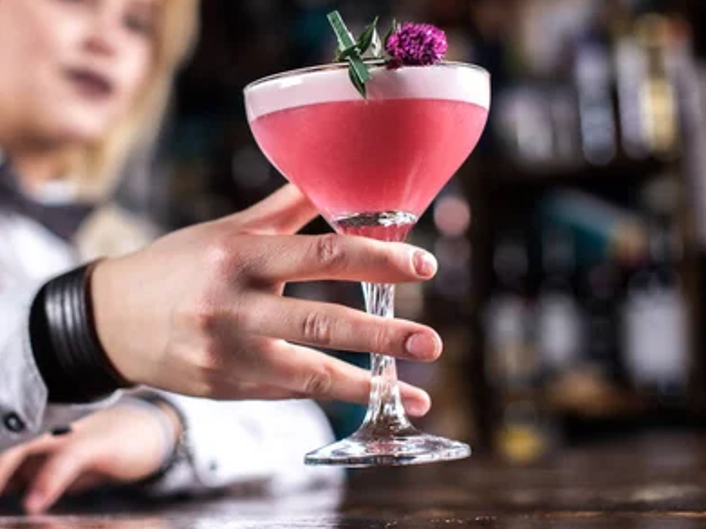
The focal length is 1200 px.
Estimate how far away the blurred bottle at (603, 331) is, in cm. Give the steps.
Endpoints: (606, 262), (613, 384)
Actual size ≈ 33.6 cm
Apparent size = √((613 − 606)² + (384 − 262)²) = 122 px
Distance from the camera = focal length × actual size ÷ apparent size = 1200 × 33.6 ÷ 122 = 330.5 cm
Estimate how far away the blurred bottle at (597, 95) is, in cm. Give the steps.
Endpoints: (589, 41), (600, 165)
Actual size ≈ 33.1 cm
Apparent size = √((600 − 589)² + (165 − 41)²) = 124 px
Distance from the camera = focal length × actual size ÷ apparent size = 1200 × 33.1 ÷ 124 = 320.3 cm
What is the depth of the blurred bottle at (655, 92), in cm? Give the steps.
Endpoints: (652, 13), (663, 154)
Actual size ≈ 37.0 cm
Apparent size = √((663 − 652)² + (154 − 13)²) = 141 px
Distance from the camera = focal length × actual size ÷ apparent size = 1200 × 37.0 ÷ 141 = 314.9 cm
